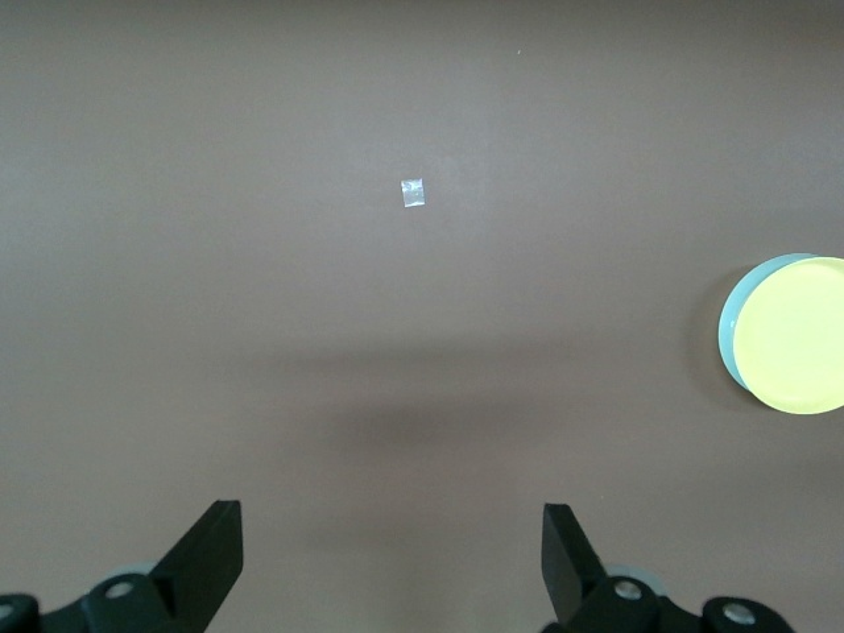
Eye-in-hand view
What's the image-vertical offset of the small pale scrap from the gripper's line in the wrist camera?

17.0 cm up.

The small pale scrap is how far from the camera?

Approx. 54.0 cm.

